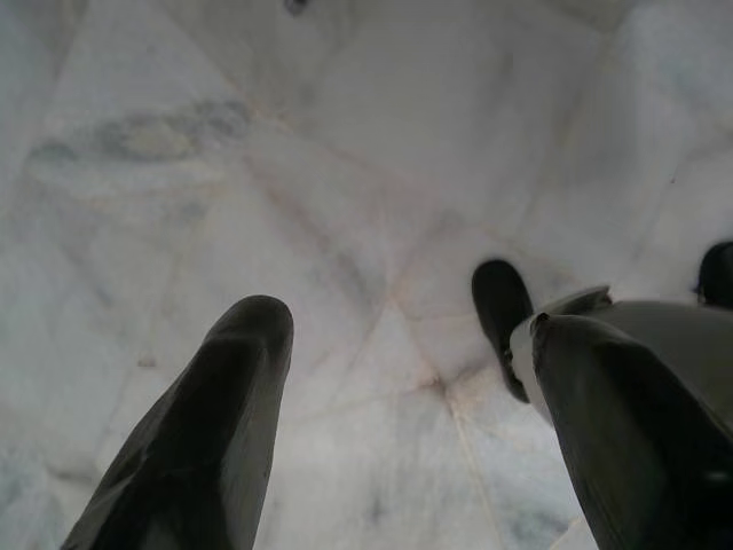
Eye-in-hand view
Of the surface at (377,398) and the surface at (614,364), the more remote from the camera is the surface at (377,398).
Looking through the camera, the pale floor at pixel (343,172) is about 0.663 m away.
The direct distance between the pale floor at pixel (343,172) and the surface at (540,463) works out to 0.494 m.
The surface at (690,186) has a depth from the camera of 0.587 m.
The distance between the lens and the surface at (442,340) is 0.656 m.
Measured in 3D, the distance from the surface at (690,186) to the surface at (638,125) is 0.102 m.
